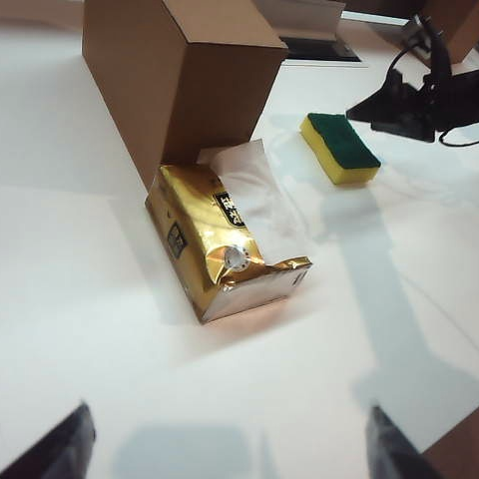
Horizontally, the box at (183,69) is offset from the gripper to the left.
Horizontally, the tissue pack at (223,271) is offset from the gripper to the left.
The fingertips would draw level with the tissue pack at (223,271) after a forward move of 23.8 cm.
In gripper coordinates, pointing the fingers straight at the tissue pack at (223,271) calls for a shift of 3.3 cm to the left and 11.7 cm down.
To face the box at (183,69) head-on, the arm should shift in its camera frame up.
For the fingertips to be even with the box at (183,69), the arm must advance 29.5 cm.
